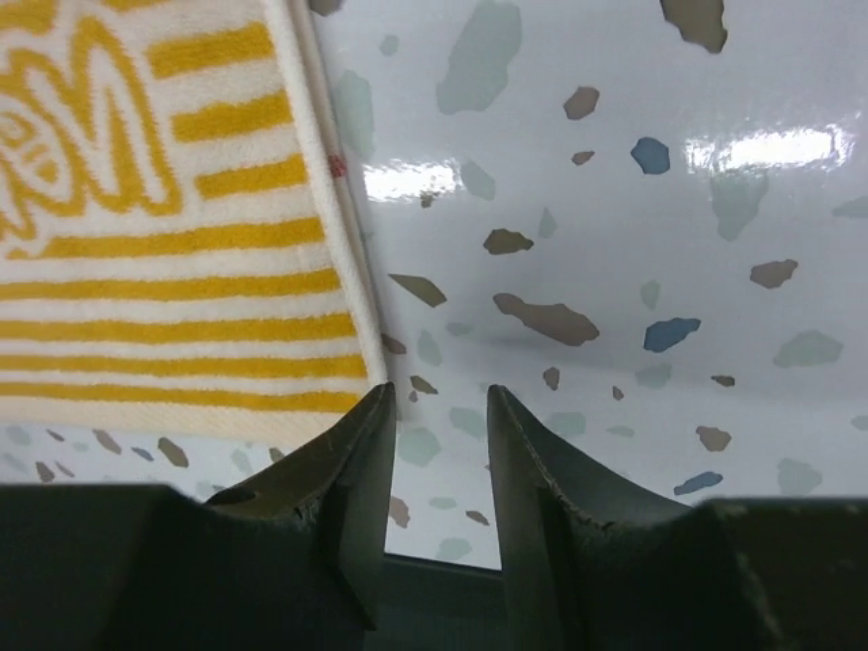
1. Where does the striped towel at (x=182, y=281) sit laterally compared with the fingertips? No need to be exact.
Just about 3in left.
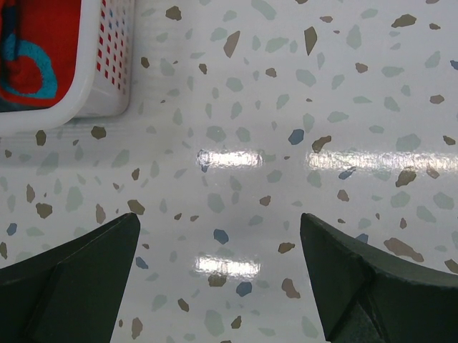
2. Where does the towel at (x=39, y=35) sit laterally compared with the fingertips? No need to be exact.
Just about 7in left.
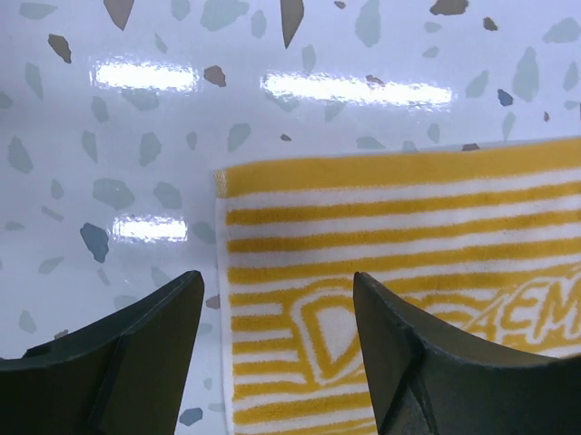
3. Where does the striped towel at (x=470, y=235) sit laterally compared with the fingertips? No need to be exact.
Just about 4in right.
